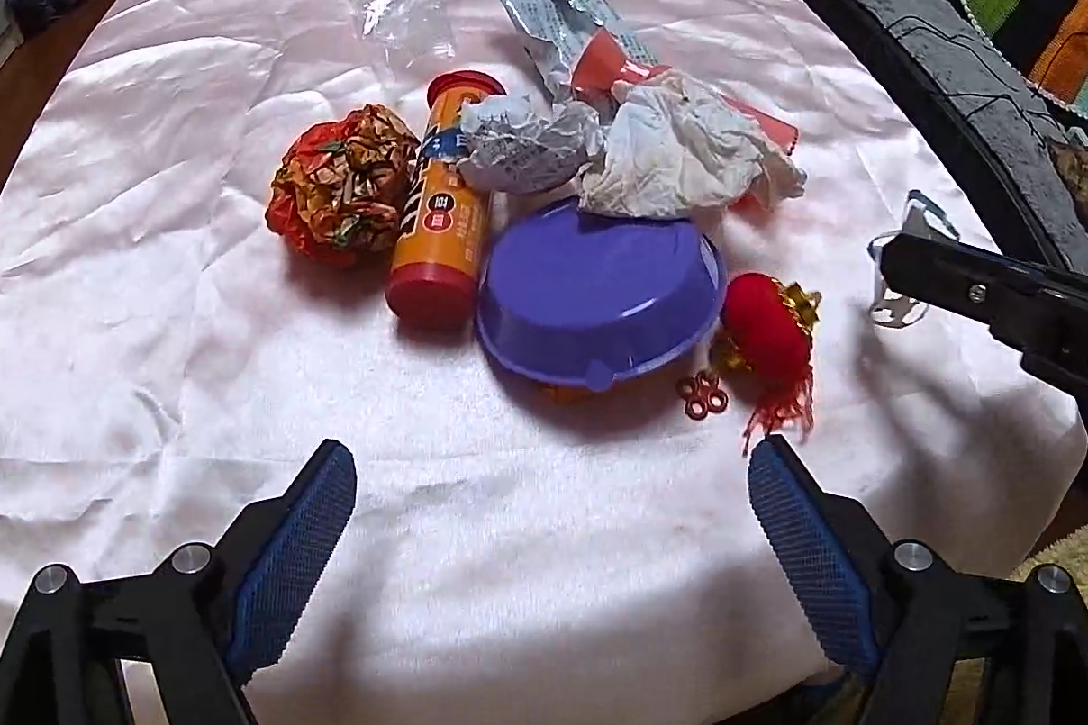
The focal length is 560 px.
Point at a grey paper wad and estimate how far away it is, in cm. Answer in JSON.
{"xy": [525, 140], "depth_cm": 16.2}
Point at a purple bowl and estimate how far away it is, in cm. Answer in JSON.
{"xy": [599, 293], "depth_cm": 14.7}
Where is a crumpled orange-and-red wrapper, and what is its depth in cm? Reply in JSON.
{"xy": [342, 185], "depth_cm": 15.3}
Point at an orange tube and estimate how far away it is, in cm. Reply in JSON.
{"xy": [441, 207], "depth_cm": 16.4}
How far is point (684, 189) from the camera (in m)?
0.156
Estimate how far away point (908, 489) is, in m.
0.155
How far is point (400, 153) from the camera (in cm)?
16.8
